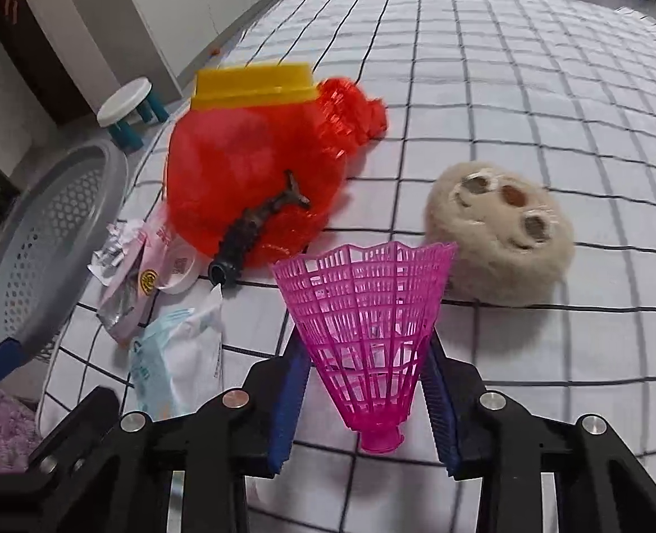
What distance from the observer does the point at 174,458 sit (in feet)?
0.217

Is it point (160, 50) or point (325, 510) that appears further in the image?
point (160, 50)

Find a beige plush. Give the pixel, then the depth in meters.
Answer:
(499, 232), 0.127 meters

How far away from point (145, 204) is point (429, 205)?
0.222m

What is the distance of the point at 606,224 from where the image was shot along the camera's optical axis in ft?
0.505

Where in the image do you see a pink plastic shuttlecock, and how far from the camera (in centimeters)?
[370,317], 9.3 centimeters

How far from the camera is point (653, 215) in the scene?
0.146 m

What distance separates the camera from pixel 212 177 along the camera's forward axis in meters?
0.172

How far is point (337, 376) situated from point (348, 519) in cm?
8.1

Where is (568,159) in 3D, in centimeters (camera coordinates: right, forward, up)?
(15.9, 18.2, 7.1)

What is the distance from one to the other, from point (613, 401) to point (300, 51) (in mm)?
406

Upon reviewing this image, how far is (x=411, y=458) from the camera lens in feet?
0.425

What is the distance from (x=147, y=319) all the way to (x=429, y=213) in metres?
0.178

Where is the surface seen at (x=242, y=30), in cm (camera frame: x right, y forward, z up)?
(-52.1, 158.1, 132.0)

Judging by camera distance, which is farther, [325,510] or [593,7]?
[593,7]

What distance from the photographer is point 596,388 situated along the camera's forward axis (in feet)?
0.387

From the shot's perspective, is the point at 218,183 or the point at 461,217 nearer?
the point at 461,217

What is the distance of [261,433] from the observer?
0.231ft

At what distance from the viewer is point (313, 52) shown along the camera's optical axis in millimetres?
319
